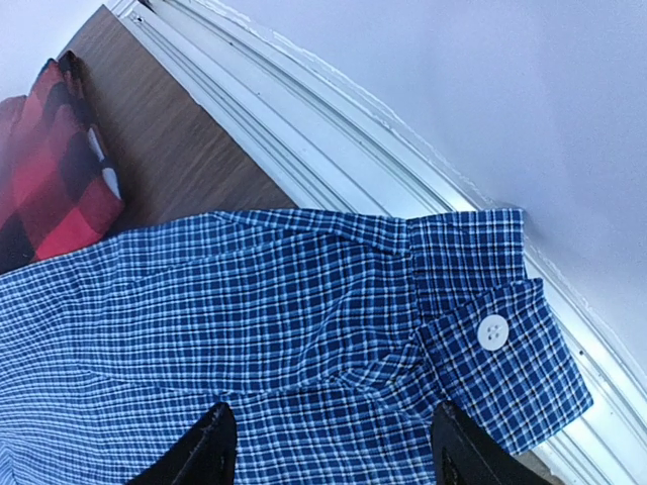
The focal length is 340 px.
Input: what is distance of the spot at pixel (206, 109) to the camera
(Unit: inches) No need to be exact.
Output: The depth is 6 inches.
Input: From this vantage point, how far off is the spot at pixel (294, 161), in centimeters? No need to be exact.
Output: The depth is 15 centimeters.
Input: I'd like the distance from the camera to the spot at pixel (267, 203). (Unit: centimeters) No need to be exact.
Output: Close to 14 centimeters.
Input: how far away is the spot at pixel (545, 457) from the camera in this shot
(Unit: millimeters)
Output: The camera is 97 millimeters from the spot at pixel (545, 457).
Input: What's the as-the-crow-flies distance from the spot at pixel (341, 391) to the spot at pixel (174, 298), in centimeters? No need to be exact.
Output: roughly 9 centimeters
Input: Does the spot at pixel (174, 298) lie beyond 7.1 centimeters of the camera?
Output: Yes.
